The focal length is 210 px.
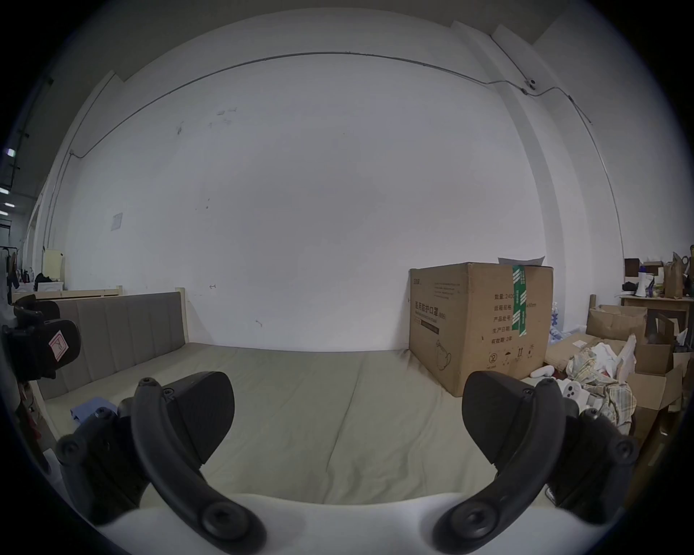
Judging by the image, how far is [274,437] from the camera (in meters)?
0.425

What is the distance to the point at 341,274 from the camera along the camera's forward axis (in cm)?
120.6

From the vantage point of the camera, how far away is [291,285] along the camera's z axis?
1.190m

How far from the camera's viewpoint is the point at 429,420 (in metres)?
0.500

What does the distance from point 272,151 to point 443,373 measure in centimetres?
163.3

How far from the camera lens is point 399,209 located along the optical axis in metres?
1.227

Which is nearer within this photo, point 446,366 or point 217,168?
point 446,366

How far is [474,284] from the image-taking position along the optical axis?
611mm

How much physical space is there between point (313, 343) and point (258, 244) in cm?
69.1

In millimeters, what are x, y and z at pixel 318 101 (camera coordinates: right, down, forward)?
(-224, -1383, 1208)

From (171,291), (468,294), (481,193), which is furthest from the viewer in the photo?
(481,193)

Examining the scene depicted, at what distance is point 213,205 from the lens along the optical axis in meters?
1.161

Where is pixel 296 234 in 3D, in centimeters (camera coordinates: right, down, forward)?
(-30.3, -26.2, 119.4)

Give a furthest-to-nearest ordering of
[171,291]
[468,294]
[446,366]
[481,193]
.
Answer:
[481,193]
[171,291]
[446,366]
[468,294]

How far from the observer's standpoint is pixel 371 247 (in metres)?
1.216

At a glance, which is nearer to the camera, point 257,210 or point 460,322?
point 460,322

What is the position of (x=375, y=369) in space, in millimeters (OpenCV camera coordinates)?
(139, 440, 918)

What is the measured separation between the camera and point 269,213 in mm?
1185

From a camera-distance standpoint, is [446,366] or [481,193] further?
[481,193]

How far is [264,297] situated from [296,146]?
3.370 ft

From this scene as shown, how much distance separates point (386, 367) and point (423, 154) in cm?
141.2

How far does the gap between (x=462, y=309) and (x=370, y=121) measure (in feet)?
4.633

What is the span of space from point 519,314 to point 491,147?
5.184ft
